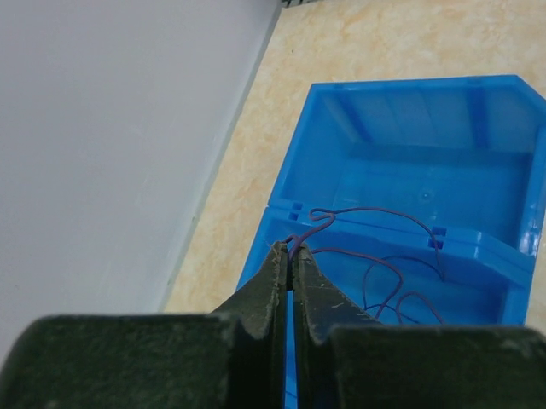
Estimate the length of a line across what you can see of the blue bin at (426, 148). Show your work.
Physical size: about 24.2 cm
Edges: (283, 163), (543, 211)
Size in pixels = sqrt((543 - 283)^2 + (211 - 163)^2) = 264 px
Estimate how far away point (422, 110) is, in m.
0.378
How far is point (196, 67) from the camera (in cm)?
58.9
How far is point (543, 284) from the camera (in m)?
0.335
